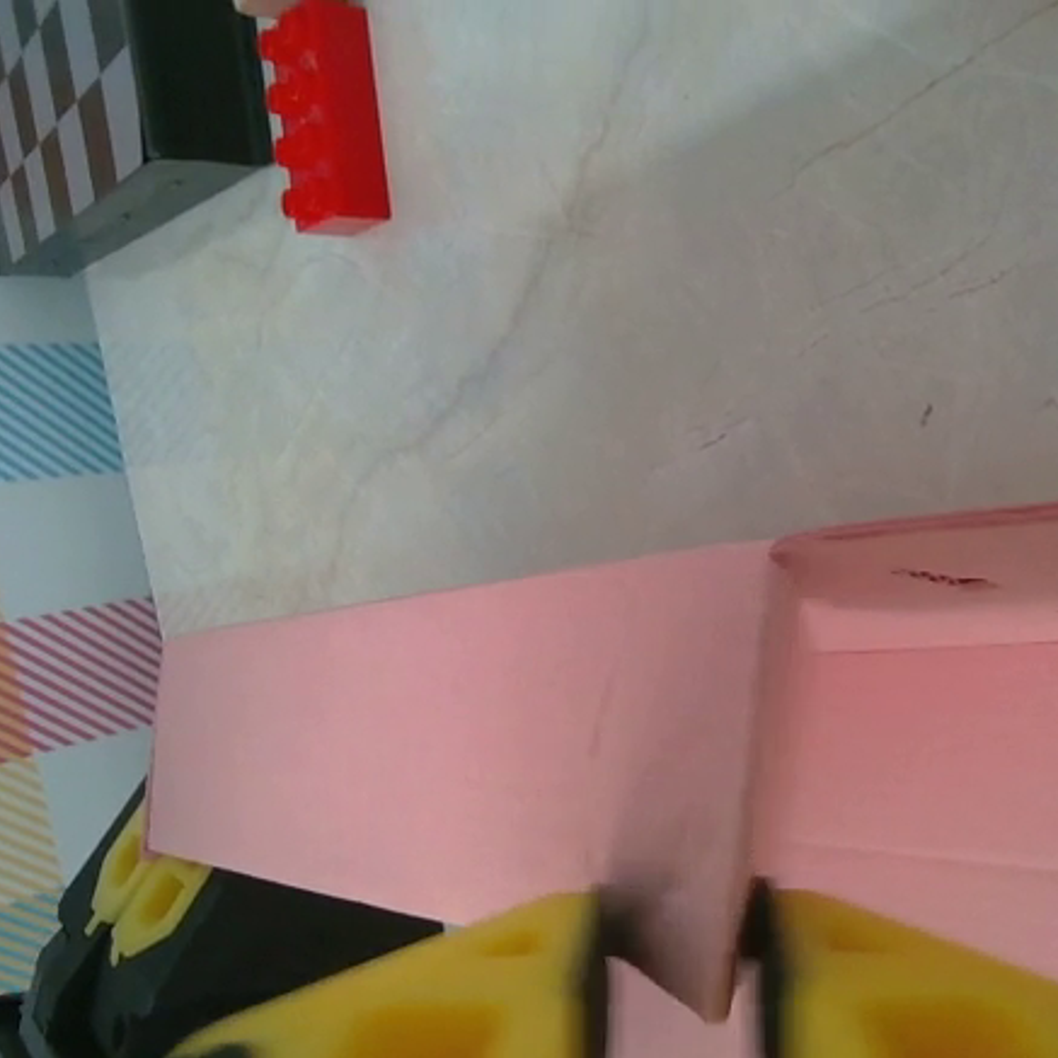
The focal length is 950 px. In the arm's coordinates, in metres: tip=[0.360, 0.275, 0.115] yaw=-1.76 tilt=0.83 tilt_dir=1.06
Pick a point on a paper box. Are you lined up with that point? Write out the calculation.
Paper box: pixel (512, 749)
Where the gripper would land if lowered vertically: (681, 940)
Gap right in the image ≈ -0.028 m
Gap up in the image ≈ 0.012 m
Image right, in the arm's axes = (cos(yaw), sin(yaw)) = (cos(-1.76), sin(-1.76)) = (-0.188, -0.982)
Image up, in the arm's axes = (-sin(yaw), cos(yaw)) = (0.982, -0.188)
Move = gap right × image right + gap up × image up = -0.028 × (-0.188, -0.982) + 0.012 × (0.982, -0.188) = (0.017, 0.025) m
New position = tip + move = (0.360, 0.275) + (0.017, 0.025) = (0.377, 0.300) m
Distance to move = √(0.017² + 0.025²) = 0.030 m
Lined up (within 0.02 m)? 0.030 ≥ 0.02, so no
